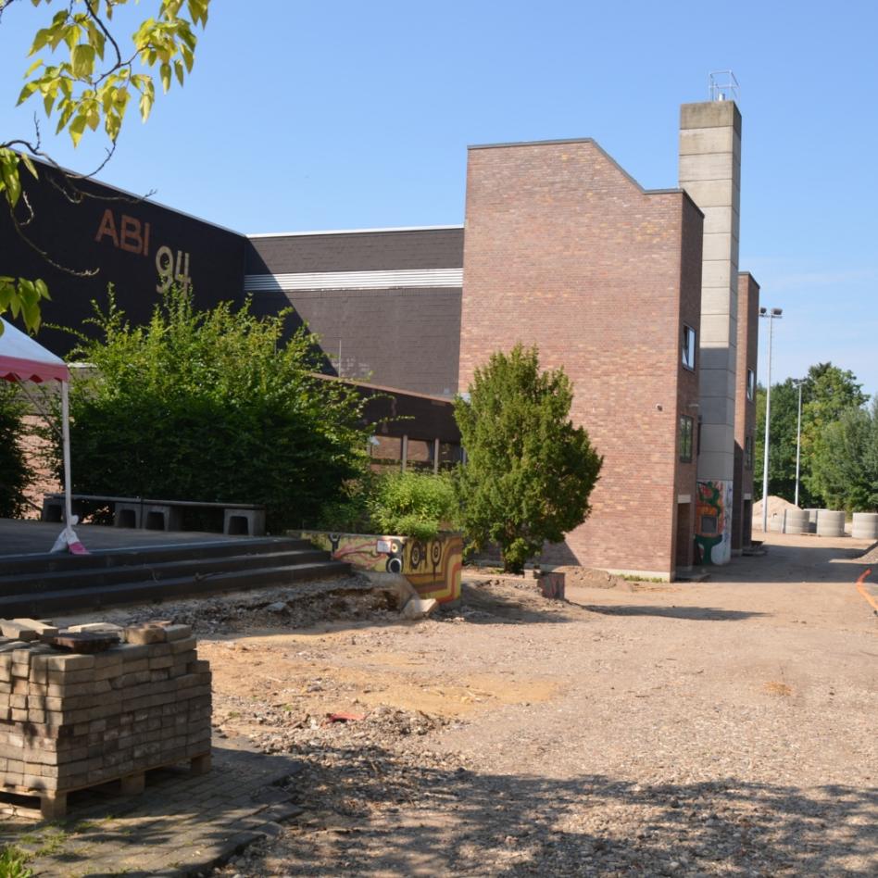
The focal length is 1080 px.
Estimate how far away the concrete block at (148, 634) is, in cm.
606.6
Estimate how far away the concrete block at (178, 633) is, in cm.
619.9
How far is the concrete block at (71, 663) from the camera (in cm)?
553.1
